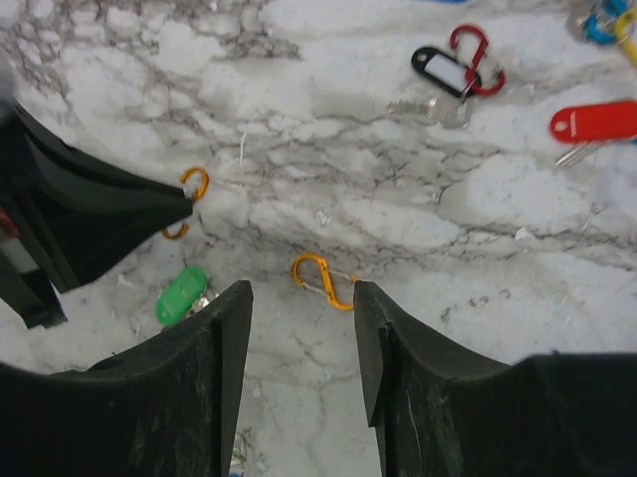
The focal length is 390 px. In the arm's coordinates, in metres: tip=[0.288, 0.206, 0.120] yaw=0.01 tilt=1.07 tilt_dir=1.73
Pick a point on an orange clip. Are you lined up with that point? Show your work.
Orange clip: at (325, 272)
Spot straight below the gripper: (350, 295)
Offset right in the picture ≈ -0.014 m
Offset up in the picture ≈ 0.014 m
Picture right, in the arm's axes = (cos(yaw), sin(yaw)) = (cos(0.01), sin(0.01)) = (1.000, 0.010)
Picture up, in the arm's axes = (-sin(yaw), cos(yaw)) = (-0.010, 1.000)
Move = offset right × picture right + offset up × picture up = -0.014 × (1.000, 0.010) + 0.014 × (-0.010, 1.000) = (-0.014, 0.014) m
Goal = tip + move = (0.288, 0.206) + (-0.014, 0.014) = (0.274, 0.220) m
Length of the move = √((-0.014)² + 0.014²) = 0.01980 m
Lined up (within 0.02 m)? 0.01980 < 0.02, so yes
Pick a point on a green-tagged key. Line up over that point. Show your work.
Green-tagged key: at (175, 302)
Spot straight below the gripper: (350, 295)
Offset right in the picture ≈ -0.122 m
Offset up in the picture ≈ -0.003 m
Picture right, in the arm's axes = (cos(yaw), sin(yaw)) = (cos(0.01), sin(0.01)) = (1.000, 0.010)
Picture up, in the arm's axes = (-sin(yaw), cos(yaw)) = (-0.010, 1.000)
Move = offset right × picture right + offset up × picture up = -0.122 × (1.000, 0.010) + (-0.003) × (-0.010, 1.000) = (-0.122, -0.004) m
Goal = tip + move = (0.288, 0.206) + (-0.122, -0.004) = (0.166, 0.202) m
Length of the move = √((-0.122)² + (-0.004)²) = 0.122 m
Lined up already (within 0.02 m)? 0.122 ≥ 0.02, so no
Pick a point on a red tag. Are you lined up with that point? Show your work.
Red tag: at (602, 121)
Spot straight below the gripper: (350, 295)
Offset right in the picture ≈ 0.150 m
Offset up in the picture ≈ 0.096 m
Picture right, in the arm's axes = (cos(yaw), sin(yaw)) = (cos(0.01), sin(0.01)) = (1.000, 0.010)
Picture up, in the arm's axes = (-sin(yaw), cos(yaw)) = (-0.010, 1.000)
Move = offset right × picture right + offset up × picture up = 0.150 × (1.000, 0.010) + 0.096 × (-0.010, 1.000) = (0.149, 0.098) m
Goal = tip + move = (0.288, 0.206) + (0.149, 0.098) = (0.437, 0.304) m
Length of the move = √(0.149² + 0.098²) = 0.178 m
Lined up (within 0.02 m)? 0.178 ≥ 0.02, so no
